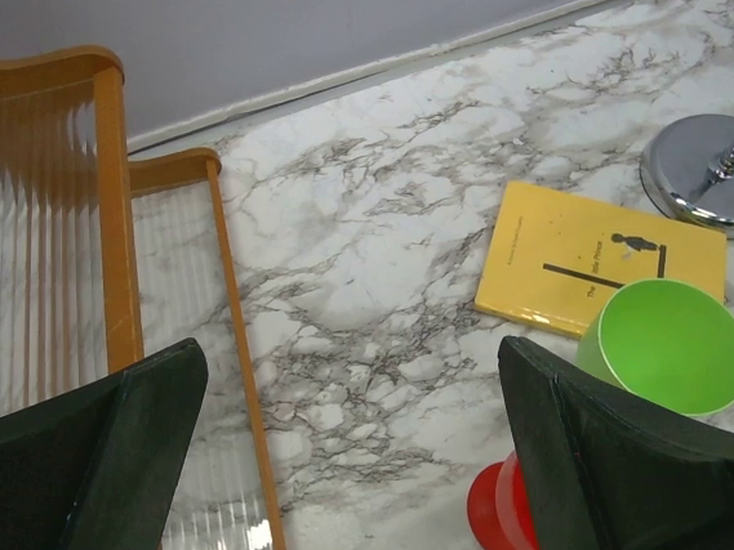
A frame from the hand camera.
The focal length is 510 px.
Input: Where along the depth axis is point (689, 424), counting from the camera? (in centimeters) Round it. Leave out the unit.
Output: 8
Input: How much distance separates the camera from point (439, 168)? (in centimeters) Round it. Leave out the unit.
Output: 55
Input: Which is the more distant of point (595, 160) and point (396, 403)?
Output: point (595, 160)
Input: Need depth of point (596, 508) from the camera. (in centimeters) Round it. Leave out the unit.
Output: 9
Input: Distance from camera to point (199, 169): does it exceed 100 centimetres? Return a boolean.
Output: False
